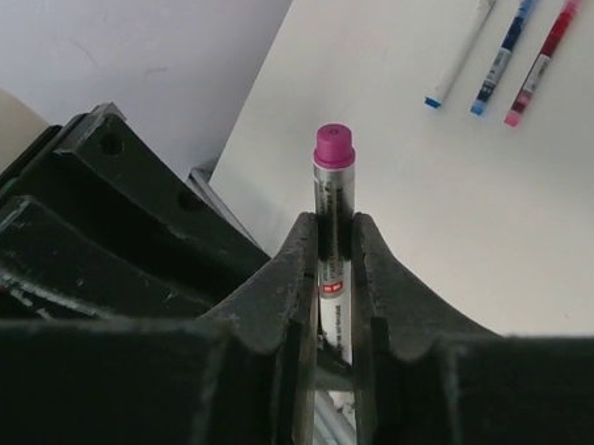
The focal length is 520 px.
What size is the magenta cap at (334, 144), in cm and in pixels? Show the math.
Real size: about 1.2 cm
Edge pixels: (334, 124), (334, 168)
Apparent size = 168 - 124 = 44 px
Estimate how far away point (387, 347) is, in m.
0.060
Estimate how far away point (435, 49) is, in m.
0.490
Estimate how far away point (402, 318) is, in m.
0.078
